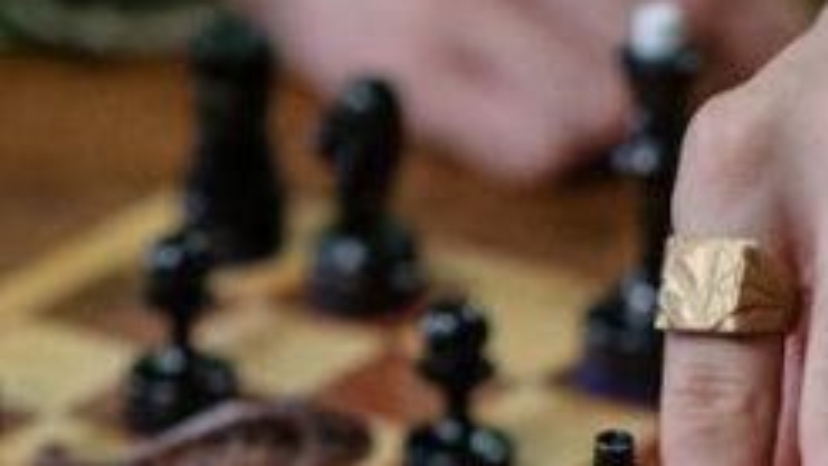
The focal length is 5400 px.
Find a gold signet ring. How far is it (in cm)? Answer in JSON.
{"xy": [725, 289], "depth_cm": 80.2}
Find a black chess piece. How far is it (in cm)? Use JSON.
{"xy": [652, 202], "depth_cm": 100.1}
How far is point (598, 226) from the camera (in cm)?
107.8
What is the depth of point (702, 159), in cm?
81.7
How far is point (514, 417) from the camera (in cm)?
96.9
